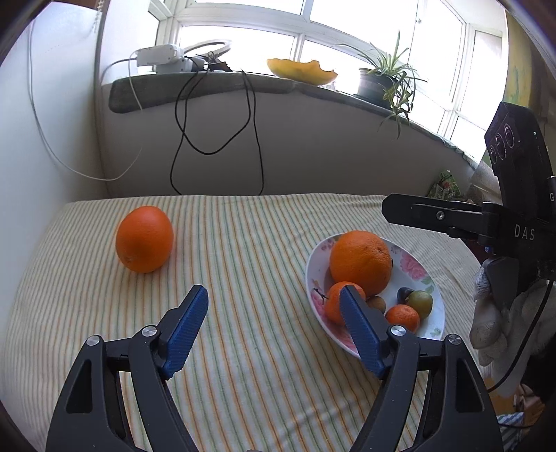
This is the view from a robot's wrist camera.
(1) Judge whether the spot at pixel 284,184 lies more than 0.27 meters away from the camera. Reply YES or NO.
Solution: YES.
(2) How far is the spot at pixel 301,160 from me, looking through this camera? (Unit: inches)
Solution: The camera is 21.1 inches from the spot at pixel 301,160.
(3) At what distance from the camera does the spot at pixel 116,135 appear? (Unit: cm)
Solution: Estimated at 35.2 centimeters.
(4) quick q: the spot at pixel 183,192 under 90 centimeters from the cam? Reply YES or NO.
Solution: YES.
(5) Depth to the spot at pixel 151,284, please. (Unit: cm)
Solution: It's about 19.2 centimeters away.
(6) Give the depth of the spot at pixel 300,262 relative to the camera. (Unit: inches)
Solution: Somewhere near 9.9 inches.
